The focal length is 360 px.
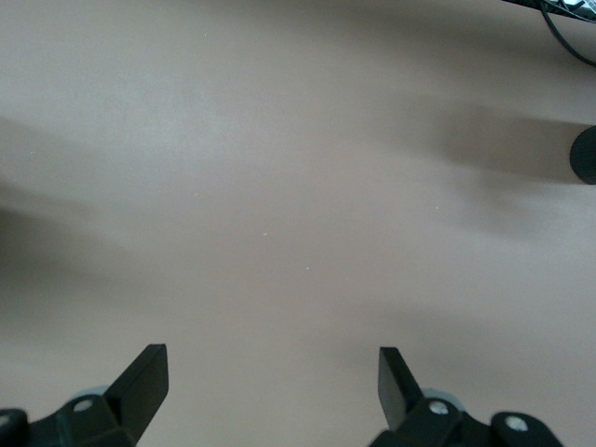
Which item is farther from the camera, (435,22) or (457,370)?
(457,370)

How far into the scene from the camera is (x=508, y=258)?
1.932ft

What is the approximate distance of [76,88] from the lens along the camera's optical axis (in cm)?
58.0

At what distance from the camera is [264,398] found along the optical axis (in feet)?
2.013

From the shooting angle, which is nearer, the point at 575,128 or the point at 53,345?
the point at 575,128

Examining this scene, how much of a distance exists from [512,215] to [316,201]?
1.055 ft

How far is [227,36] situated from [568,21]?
0.535 m

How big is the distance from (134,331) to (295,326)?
0.899ft

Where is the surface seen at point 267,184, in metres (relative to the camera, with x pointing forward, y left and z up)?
(0.586, 0.053, 0.065)

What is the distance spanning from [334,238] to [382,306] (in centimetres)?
13.9

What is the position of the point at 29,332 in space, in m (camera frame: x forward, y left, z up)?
(0.611, 0.464, -0.185)

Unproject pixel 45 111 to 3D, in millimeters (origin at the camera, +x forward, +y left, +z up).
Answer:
(583, 417, 186)

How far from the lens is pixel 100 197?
592 millimetres

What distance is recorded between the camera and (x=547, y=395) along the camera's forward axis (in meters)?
0.604

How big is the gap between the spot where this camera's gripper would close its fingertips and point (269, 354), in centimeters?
47.3

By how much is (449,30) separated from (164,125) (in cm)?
47.9

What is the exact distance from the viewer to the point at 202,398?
2.019 ft

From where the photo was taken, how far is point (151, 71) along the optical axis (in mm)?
576

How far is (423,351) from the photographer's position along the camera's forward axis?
0.603m

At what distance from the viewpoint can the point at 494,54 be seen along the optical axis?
0.566m

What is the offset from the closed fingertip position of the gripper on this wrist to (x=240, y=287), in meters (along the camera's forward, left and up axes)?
(0.436, 0.088, -0.044)

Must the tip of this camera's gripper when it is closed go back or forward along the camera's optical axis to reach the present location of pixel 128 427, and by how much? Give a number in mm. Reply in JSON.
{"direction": "back", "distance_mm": 47}

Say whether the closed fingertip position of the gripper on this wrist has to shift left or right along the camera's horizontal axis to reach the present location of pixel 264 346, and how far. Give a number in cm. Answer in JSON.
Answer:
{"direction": "left", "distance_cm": 4.9}

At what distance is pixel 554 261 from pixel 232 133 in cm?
56.8

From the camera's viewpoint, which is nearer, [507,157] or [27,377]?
[507,157]
